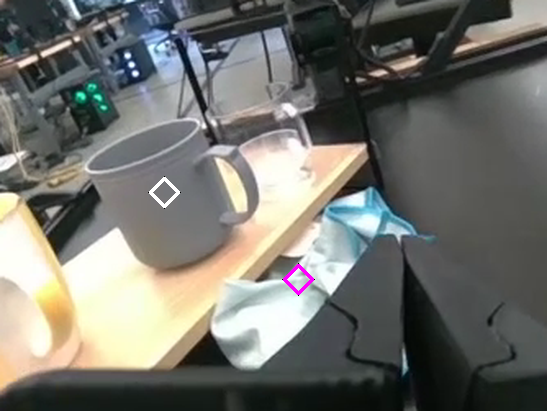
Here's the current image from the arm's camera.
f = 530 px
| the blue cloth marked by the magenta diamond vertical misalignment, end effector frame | 145mm down. |
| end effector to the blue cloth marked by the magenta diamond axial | 231mm. |
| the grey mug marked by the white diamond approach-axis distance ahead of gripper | 241mm. |
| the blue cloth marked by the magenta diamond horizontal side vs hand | Left. |
